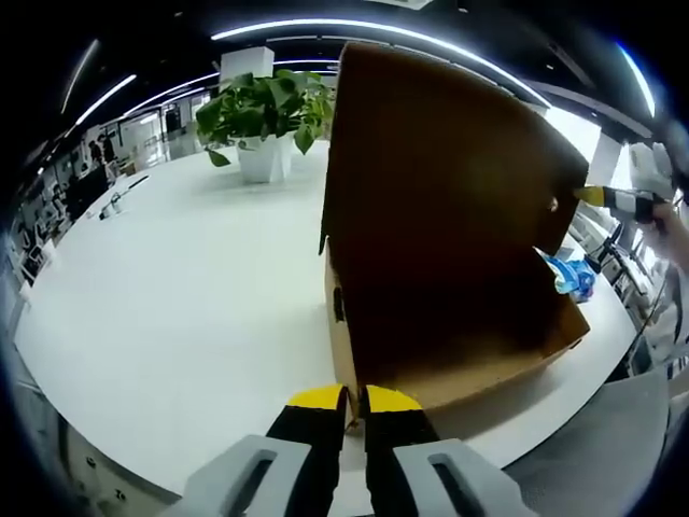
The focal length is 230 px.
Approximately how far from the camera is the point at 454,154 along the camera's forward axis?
0.553 feet

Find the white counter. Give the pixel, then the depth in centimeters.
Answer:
[182, 302], 23.4 centimeters

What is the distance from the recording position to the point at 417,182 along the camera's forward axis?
18.5 centimetres

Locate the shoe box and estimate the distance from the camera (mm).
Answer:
(452,270), 256 mm

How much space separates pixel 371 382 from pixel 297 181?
1.629ft

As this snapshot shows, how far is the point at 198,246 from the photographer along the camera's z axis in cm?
31.3

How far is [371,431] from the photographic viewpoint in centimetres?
6.8

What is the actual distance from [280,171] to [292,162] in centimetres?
17.2

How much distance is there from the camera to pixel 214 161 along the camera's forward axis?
45.2 centimetres

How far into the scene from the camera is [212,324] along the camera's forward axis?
0.222m

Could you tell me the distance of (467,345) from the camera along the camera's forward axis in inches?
8.65

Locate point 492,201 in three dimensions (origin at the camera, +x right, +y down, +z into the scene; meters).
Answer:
(0.149, -0.086, 0.203)

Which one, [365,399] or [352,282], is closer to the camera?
[365,399]

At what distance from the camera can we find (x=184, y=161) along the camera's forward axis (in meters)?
0.712

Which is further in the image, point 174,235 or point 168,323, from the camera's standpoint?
point 174,235

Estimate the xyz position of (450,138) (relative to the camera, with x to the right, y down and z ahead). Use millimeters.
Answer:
(84, -126, 158)

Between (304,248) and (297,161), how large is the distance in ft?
1.564

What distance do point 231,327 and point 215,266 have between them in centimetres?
11.6

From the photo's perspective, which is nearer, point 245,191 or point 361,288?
point 361,288
